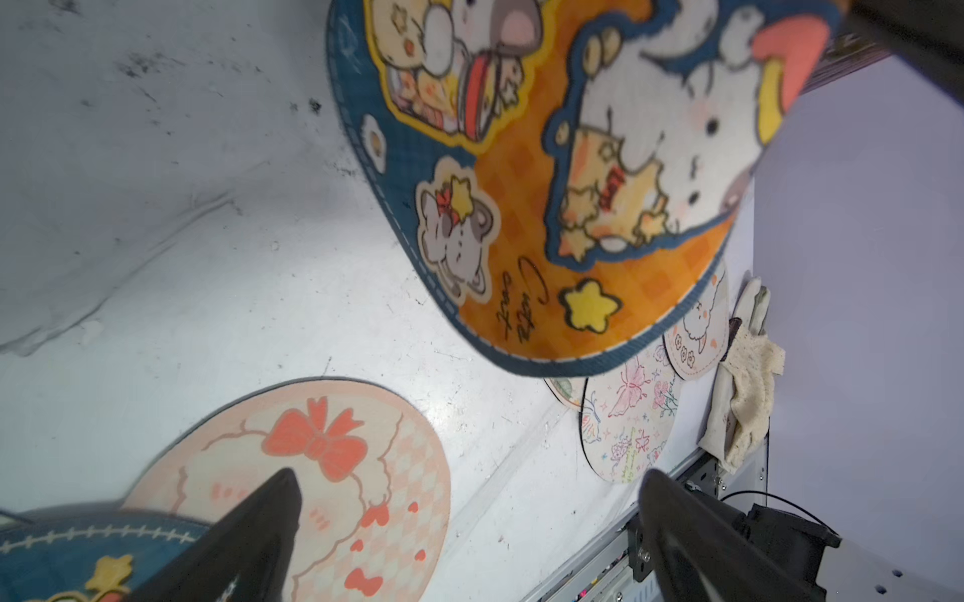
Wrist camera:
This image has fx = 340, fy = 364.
remaining stroke from fingertips to the alpaca coaster seen at (698, 337):
30cm
lateral correction for the alpaca coaster seen at (698, 337):
28cm to the right
